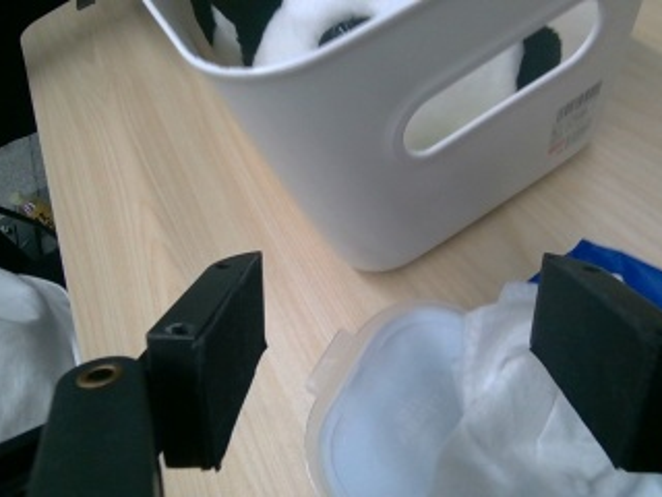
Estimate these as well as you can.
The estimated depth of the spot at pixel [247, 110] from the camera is 13.4 centimetres.
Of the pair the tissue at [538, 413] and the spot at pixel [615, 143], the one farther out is the spot at pixel [615, 143].
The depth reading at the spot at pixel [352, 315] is 23.9 centimetres.
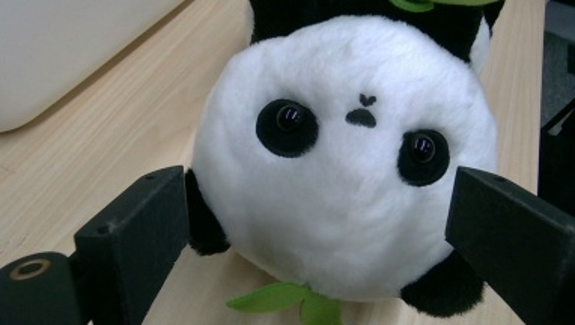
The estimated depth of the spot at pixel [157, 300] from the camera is 17.4 centimetres.
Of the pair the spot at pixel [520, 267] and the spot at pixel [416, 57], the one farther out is the spot at pixel [416, 57].
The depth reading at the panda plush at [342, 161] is 11.2 centimetres.
